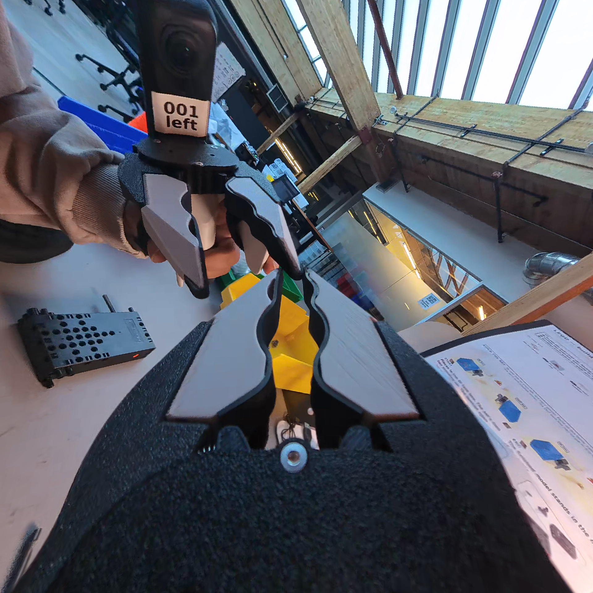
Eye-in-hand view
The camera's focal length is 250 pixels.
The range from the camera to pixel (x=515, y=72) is 3.42 metres.
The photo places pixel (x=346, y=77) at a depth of 4.69 metres.
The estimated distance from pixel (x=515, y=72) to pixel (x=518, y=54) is 0.22 metres.
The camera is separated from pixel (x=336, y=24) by 4.21 metres.
